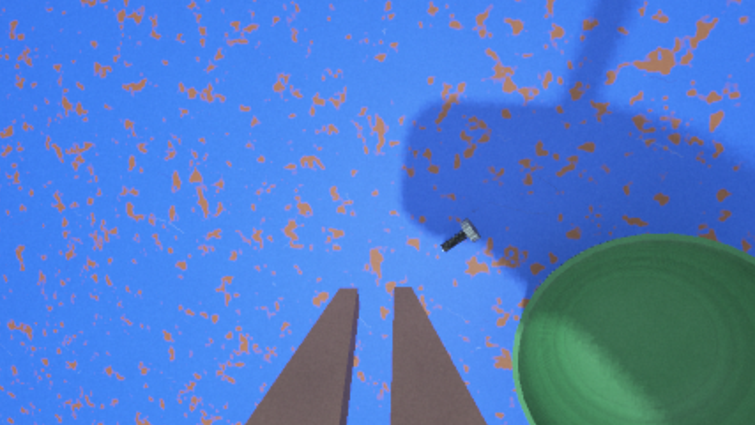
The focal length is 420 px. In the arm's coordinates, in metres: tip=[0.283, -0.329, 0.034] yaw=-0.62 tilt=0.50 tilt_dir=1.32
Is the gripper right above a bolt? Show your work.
Bolt: pixel (462, 236)
Where the gripper would land: (431, 220)
Gap right in the picture ≈ 0.019 m
Gap up in the picture ≈ -0.007 m
Picture right, in the arm's axes = (cos(yaw), sin(yaw)) = (cos(-0.62), sin(-0.62)) = (0.814, -0.581)
Picture up, in the arm's axes = (-sin(yaw), cos(yaw)) = (0.581, 0.814)
Move = gap right · picture right + gap up · picture up = 0.019 · (0.814, -0.581) + (-0.007) · (0.581, 0.814) = (0.011, -0.017) m
Goal = tip + move = (0.283, -0.329) + (0.011, -0.017) = (0.294, -0.346) m
Distance to move = √(0.011² + (-0.017)²) = 0.02025 m
Lined up (within 0.02 m)? 0.02025 ≥ 0.02, so no
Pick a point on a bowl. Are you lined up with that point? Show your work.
Bowl: pixel (672, 370)
Where the gripper would land: (431, 220)
Gap right in the picture ≈ 0.134 m
Gap up in the picture ≈ -0.081 m
Picture right, in the arm's axes = (cos(yaw), sin(yaw)) = (cos(-0.62), sin(-0.62)) = (0.814, -0.581)
Picture up, in the arm's axes = (-sin(yaw), cos(yaw)) = (0.581, 0.814)
Move = gap right · picture right + gap up · picture up = 0.134 · (0.814, -0.581) + (-0.081) · (0.581, 0.814) = (0.062, -0.144) m
Goal = tip + move = (0.283, -0.329) + (0.062, -0.144) = (0.345, -0.473) m
Distance to move = √(0.062² + (-0.144)²) = 0.157 m
Lined up (within 0.02 m)? 0.157 ≥ 0.02, so no
